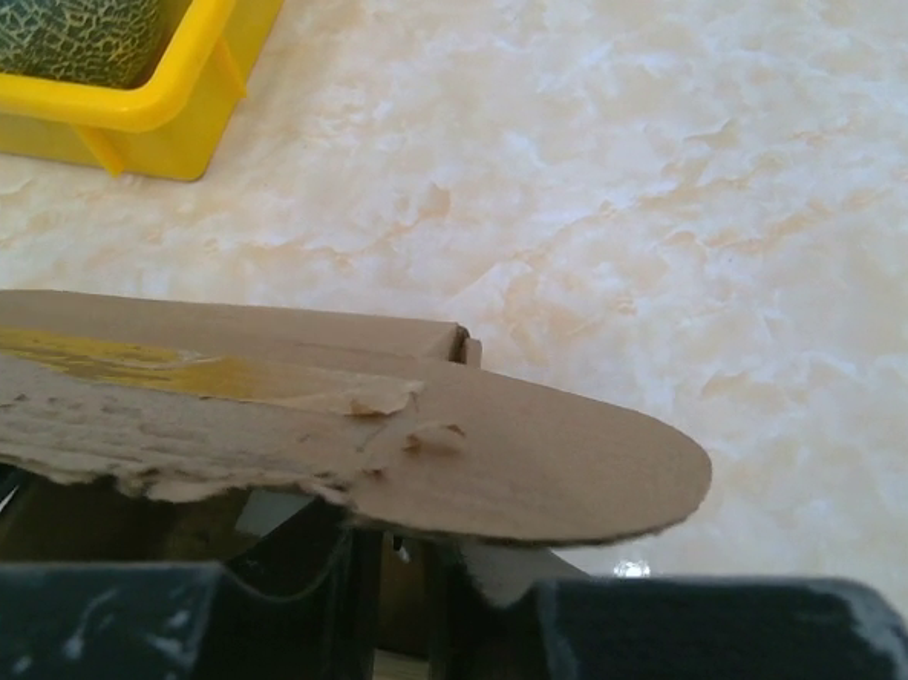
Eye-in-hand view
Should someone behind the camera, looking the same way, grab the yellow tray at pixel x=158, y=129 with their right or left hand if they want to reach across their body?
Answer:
right
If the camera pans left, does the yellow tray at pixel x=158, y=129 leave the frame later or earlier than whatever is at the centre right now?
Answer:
later
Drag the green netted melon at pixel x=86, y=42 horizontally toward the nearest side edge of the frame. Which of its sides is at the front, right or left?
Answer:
left
